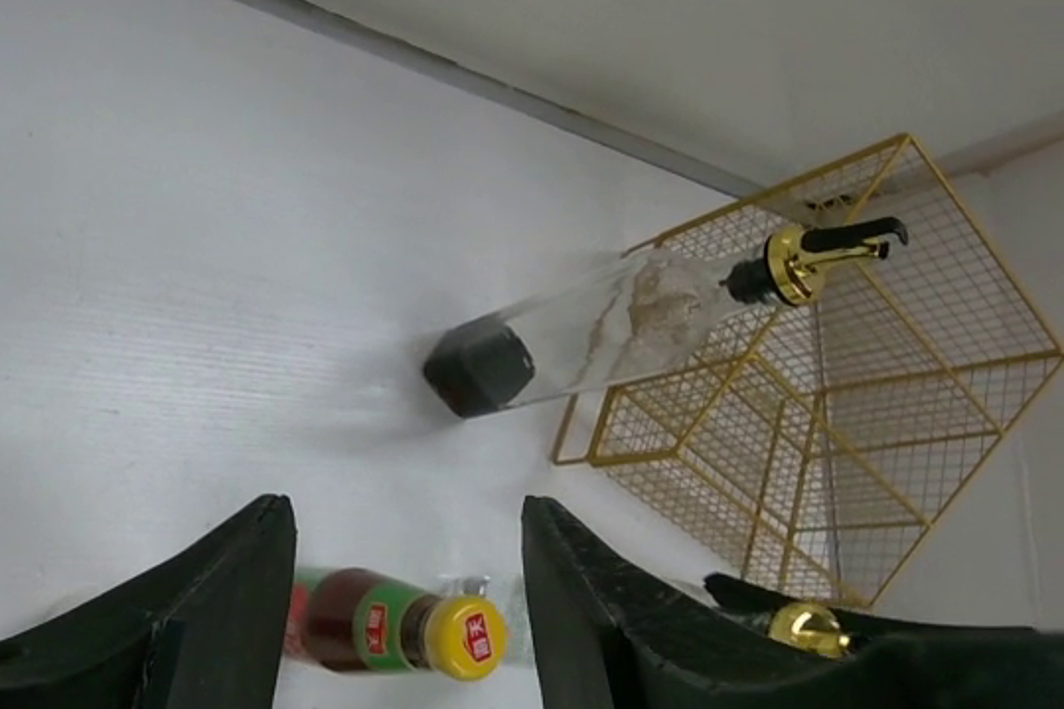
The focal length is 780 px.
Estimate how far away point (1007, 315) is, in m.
0.679
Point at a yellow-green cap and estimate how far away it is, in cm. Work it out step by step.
Location: (464, 634)
Endpoints: (465, 597), (465, 680)
Size in the image = 680 - 597 = 83 px
True size ≈ 3.2 cm
Depth = focal length × true size / size in the image = 780 × 3.2 / 83 = 30.1 cm
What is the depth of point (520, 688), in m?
0.545
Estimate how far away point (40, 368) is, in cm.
39.7
